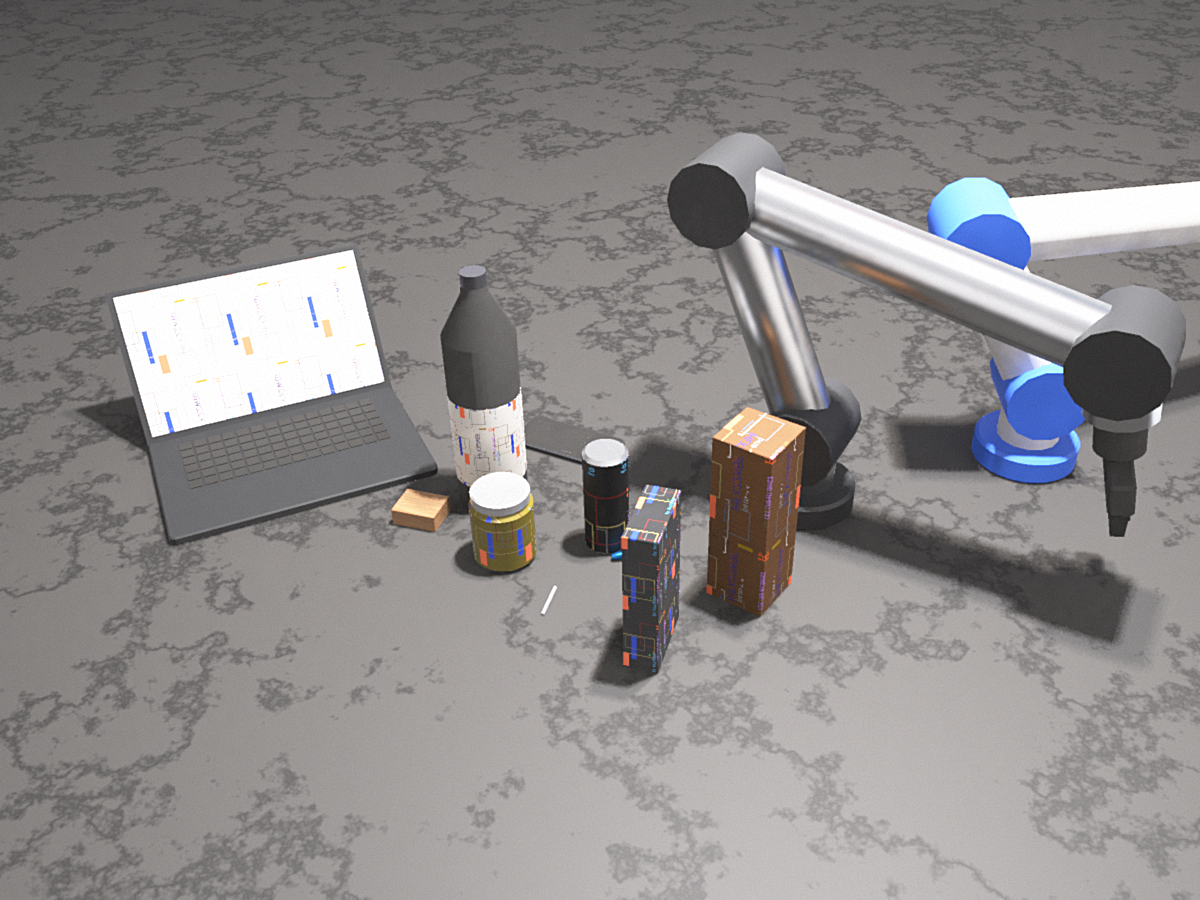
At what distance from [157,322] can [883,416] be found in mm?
993

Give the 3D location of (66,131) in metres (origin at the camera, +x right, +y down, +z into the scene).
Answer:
(-1.235, -0.737, 2.643)

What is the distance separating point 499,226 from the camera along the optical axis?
2.139 meters

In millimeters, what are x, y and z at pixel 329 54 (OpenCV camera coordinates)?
(-738, -1079, 3116)

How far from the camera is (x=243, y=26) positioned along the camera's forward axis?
11.095 feet

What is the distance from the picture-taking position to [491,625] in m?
1.254

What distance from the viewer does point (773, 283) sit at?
4.133 ft

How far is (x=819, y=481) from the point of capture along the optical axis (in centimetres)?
133.0

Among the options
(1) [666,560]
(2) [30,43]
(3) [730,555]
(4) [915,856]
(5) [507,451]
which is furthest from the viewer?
(2) [30,43]

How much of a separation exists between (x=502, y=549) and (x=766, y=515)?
0.312 metres

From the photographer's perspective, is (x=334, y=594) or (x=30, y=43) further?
(x=30, y=43)

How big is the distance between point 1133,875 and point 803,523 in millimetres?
521

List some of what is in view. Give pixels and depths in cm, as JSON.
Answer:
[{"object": "bottle", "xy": [482, 385], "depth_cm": 130.8}, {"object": "can", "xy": [605, 494], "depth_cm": 129.4}]

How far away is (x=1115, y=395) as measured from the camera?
108.6 cm

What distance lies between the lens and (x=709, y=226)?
1228 mm

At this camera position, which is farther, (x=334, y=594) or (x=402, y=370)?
(x=402, y=370)

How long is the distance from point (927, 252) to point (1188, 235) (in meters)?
0.475

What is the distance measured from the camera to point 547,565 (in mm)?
1335
